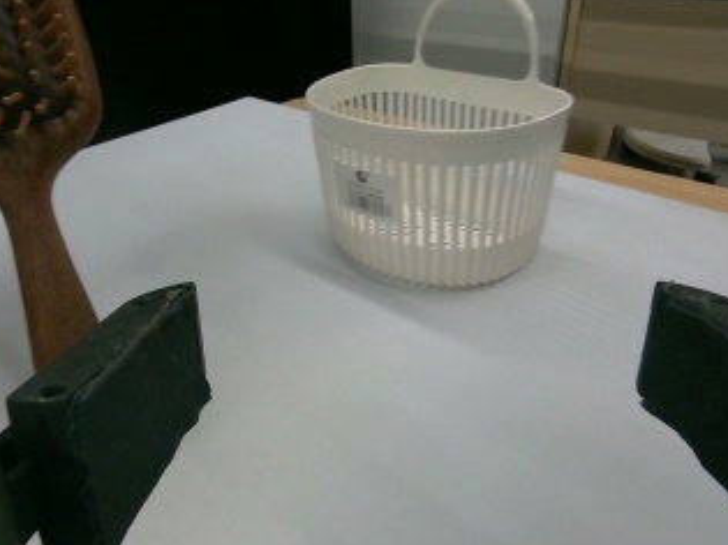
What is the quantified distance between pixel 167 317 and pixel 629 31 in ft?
4.856

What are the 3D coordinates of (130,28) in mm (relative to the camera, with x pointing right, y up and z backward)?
(-477, 499, -1034)

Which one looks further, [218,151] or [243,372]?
[218,151]

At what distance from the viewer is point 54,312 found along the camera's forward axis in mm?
207

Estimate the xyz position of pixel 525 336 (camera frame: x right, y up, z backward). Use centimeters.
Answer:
(8.7, -3.4, -26.6)

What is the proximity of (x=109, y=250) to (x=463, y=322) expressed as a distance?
0.255m

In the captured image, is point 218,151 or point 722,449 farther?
point 218,151

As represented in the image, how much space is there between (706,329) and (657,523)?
0.461ft

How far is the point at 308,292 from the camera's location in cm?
30.9

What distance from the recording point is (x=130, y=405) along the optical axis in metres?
0.070

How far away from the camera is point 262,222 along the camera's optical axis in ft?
1.262

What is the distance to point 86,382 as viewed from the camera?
6.2cm

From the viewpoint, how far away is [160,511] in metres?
0.196

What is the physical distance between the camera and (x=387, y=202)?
0.276 meters

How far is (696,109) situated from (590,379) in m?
1.311

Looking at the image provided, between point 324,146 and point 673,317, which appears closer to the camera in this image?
point 673,317

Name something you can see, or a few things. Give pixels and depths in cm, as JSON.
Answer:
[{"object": "brush handle", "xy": [45, 296], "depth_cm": 20.6}]

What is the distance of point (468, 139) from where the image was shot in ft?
0.796
